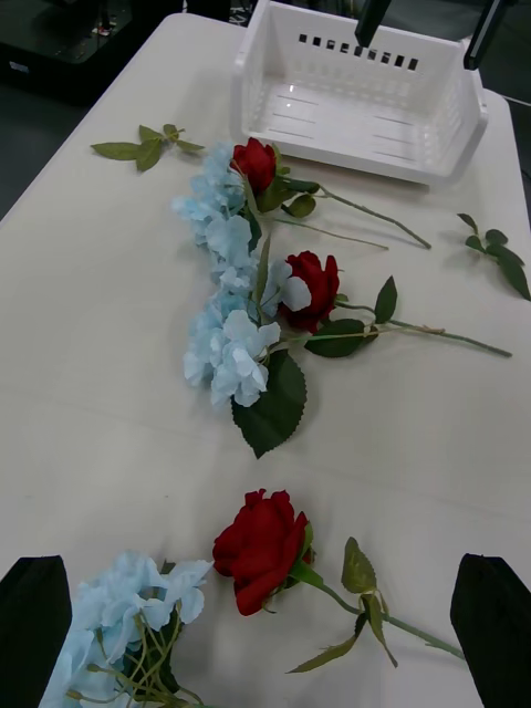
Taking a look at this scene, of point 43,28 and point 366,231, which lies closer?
point 366,231

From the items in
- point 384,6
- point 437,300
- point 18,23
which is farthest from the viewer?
point 18,23

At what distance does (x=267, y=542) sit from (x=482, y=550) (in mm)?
228

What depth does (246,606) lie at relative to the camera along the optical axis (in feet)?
1.099

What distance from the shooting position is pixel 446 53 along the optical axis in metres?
0.730

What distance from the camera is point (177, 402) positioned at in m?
0.456

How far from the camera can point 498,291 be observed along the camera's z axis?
0.597m

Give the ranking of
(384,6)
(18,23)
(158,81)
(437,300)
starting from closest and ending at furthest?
(384,6), (437,300), (158,81), (18,23)

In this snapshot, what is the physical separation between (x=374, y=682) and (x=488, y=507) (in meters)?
0.199

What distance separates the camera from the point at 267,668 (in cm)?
34.8

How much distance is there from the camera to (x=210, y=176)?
1.649 feet

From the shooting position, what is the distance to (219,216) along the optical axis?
499mm

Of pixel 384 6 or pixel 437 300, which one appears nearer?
pixel 384 6

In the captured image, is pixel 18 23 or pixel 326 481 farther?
pixel 18 23

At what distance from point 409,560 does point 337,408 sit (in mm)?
162

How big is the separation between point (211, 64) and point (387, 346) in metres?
0.655

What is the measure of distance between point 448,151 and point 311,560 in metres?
0.635

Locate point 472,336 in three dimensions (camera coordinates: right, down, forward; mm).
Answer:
(267, -22, 550)

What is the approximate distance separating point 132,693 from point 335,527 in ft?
0.689

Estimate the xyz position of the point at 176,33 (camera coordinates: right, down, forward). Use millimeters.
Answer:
(-172, -638, 852)

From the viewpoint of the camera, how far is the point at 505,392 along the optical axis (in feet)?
1.682

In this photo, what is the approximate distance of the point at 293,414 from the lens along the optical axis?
436mm

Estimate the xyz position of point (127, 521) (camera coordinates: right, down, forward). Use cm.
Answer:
(-12.3, 15.2, 39.1)
